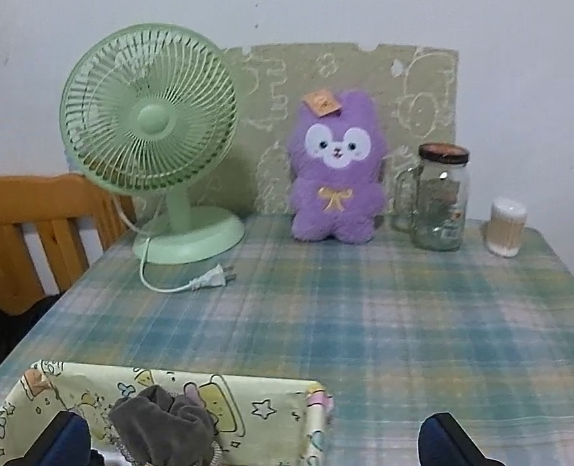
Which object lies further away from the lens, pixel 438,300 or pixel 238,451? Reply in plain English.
For pixel 438,300 versus pixel 238,451, the deeper object is pixel 438,300.
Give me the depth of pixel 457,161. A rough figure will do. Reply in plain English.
Pixel 457,161 has a depth from the camera of 50 centimetres.
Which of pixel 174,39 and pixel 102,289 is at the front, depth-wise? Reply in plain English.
Between pixel 174,39 and pixel 102,289, the lens is nearest to pixel 174,39.
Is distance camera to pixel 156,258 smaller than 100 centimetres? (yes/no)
Yes
